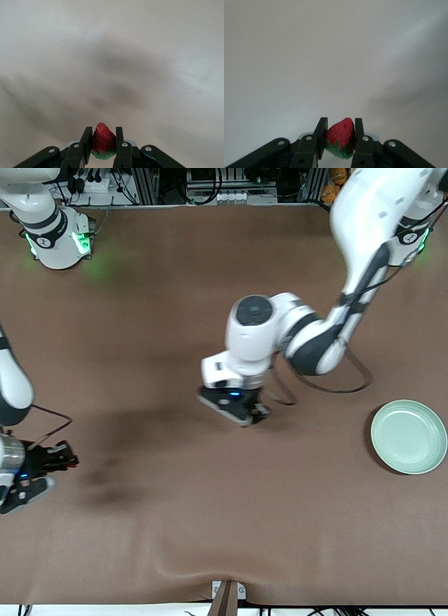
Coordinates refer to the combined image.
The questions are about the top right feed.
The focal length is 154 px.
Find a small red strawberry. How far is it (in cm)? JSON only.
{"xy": [340, 137], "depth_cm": 12.7}
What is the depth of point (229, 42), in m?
0.298
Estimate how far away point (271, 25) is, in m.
0.290
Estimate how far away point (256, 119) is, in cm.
27.6
